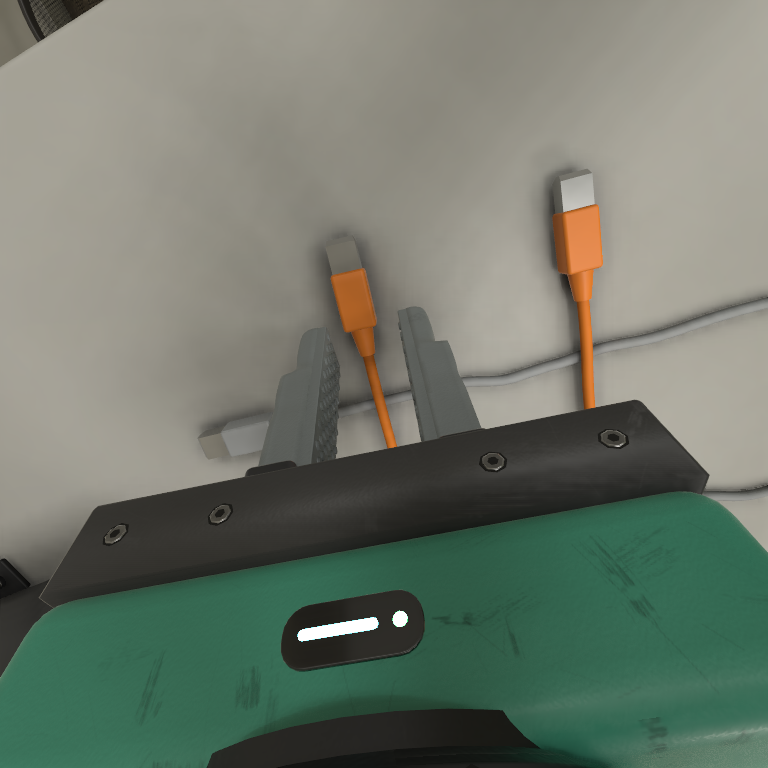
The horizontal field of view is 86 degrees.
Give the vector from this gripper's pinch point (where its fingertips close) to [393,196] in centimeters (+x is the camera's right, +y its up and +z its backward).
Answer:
(1.0, 5.7, 0.0)

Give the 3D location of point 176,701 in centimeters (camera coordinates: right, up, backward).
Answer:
(-2.6, -4.0, -5.1)

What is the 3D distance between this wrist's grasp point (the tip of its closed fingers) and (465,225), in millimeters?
62

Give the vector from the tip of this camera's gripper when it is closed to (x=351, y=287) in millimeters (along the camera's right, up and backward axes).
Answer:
(-6, 21, -1)

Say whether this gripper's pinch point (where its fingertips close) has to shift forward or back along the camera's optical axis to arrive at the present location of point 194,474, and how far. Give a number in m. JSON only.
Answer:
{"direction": "forward", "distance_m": 0.047}

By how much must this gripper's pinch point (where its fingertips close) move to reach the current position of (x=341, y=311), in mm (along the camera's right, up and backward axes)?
(-11, 12, -4)

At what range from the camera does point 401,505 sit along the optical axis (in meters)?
0.069

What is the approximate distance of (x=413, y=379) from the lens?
0.119m

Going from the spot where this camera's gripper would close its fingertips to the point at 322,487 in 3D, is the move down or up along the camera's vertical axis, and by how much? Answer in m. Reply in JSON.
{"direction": "down", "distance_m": 0.037}

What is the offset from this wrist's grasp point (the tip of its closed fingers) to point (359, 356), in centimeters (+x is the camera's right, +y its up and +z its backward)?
(-0.5, -0.5, -2.4)

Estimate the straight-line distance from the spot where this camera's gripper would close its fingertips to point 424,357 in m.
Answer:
0.044

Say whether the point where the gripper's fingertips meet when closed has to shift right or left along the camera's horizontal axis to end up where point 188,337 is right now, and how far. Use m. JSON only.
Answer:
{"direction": "left", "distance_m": 0.082}

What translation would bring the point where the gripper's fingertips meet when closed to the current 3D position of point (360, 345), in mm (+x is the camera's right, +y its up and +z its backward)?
(-3, -1, -11)

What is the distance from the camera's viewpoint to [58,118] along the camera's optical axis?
15.5 cm

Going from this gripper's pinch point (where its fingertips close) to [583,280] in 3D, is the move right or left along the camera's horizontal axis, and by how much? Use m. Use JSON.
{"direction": "right", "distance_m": 0.087}

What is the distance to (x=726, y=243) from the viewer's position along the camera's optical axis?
0.171 m

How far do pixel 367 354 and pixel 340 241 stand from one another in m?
0.047

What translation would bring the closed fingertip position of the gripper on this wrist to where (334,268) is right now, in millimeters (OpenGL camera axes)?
(-13, 29, -1)

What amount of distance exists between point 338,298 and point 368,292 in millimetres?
12
